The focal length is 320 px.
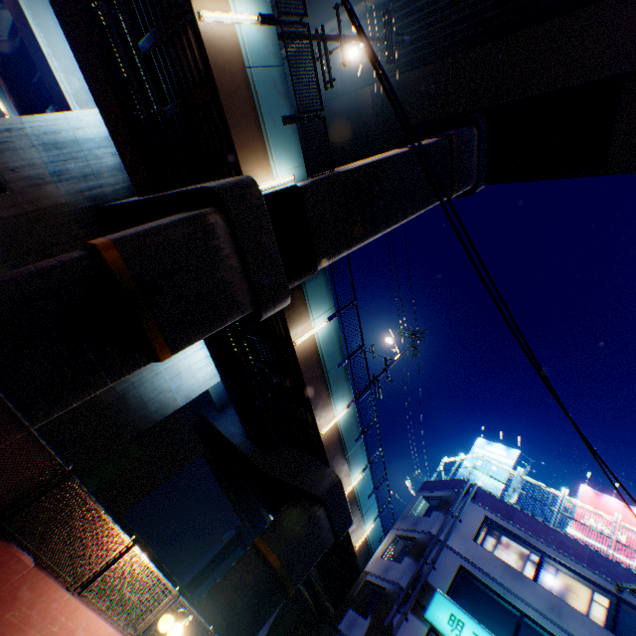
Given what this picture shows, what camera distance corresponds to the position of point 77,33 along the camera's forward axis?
31.6 ft

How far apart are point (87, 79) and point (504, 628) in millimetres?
26953

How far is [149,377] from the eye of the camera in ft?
57.8

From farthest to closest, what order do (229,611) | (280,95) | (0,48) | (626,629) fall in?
1. (0,48)
2. (626,629)
3. (229,611)
4. (280,95)

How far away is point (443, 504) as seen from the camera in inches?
721

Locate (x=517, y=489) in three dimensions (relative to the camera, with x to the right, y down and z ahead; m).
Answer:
(11.42, 9.83, 18.23)

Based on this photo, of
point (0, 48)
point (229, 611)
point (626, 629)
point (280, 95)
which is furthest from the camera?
point (0, 48)

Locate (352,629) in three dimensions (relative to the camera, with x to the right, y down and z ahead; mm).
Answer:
(1629, 14802, 15109)

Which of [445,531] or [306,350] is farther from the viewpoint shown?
[445,531]

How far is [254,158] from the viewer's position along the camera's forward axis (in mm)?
9820

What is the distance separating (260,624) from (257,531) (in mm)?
33276

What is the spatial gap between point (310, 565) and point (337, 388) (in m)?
8.72

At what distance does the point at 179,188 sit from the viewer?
1170 cm

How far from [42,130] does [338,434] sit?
18.3 m

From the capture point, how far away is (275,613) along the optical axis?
37.8 meters

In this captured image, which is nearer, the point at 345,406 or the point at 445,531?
the point at 345,406

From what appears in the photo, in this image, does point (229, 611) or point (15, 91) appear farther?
point (15, 91)

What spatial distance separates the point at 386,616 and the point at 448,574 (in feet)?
11.6

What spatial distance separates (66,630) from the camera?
21.5ft

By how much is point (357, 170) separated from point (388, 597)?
1933 centimetres

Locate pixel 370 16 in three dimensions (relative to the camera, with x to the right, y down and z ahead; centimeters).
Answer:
(330, -1910, 2014)

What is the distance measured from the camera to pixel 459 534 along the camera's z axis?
16.8m

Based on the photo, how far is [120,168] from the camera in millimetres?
14766
